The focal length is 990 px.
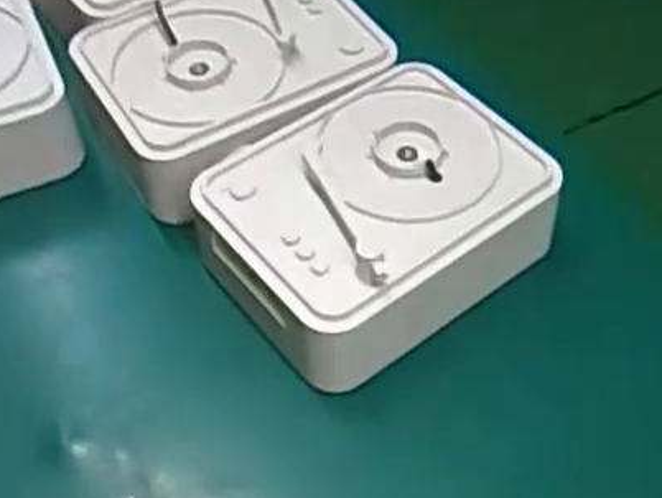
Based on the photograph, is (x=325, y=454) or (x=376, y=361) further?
(x=325, y=454)

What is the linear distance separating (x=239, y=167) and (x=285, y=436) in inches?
9.33

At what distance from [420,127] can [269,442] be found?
0.26m

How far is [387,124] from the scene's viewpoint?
1.333 feet

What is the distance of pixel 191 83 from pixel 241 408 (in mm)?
225

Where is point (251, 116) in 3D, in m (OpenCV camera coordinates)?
(-0.033, -0.055, 0.414)

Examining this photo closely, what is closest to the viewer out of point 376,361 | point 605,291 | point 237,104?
point 376,361

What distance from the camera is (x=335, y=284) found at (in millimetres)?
359

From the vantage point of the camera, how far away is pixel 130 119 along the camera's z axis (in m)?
0.41

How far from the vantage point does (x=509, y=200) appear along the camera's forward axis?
1.250 feet

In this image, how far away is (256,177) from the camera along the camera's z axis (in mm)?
397

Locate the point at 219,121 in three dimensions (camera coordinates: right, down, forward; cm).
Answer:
(-4.6, -5.3, 41.6)

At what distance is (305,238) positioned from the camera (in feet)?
1.23

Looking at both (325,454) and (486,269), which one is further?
(325,454)

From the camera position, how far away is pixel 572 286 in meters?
0.54

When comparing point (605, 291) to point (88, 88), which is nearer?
point (88, 88)

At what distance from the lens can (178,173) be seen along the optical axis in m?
0.41

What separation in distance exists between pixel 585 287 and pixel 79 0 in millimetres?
304

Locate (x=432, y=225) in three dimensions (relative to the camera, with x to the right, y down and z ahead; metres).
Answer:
(0.039, -0.009, 0.376)

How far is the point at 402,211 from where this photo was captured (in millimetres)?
383

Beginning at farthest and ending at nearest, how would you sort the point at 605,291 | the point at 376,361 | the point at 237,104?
1. the point at 605,291
2. the point at 237,104
3. the point at 376,361

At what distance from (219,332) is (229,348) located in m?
0.01

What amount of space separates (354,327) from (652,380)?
298 mm
